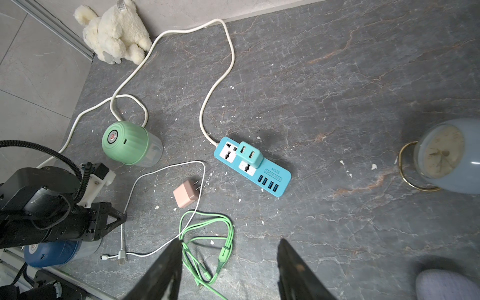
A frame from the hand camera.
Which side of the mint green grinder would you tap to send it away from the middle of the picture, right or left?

right

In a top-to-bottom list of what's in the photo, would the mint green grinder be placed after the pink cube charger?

no

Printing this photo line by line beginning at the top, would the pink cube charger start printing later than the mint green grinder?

yes

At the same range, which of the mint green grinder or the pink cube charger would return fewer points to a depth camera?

the pink cube charger

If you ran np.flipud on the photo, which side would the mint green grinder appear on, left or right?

left

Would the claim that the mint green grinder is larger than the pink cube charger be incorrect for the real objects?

no

